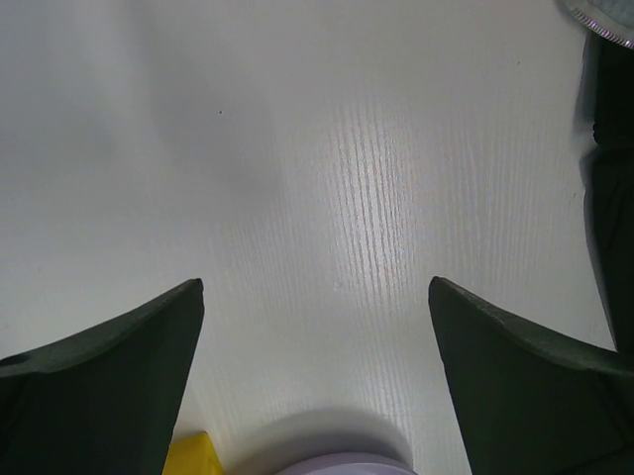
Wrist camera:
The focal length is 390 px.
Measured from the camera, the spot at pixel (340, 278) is 0.259 metres away.
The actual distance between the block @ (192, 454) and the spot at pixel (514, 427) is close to 0.238 metres.
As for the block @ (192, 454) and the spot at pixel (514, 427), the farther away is the block @ (192, 454).
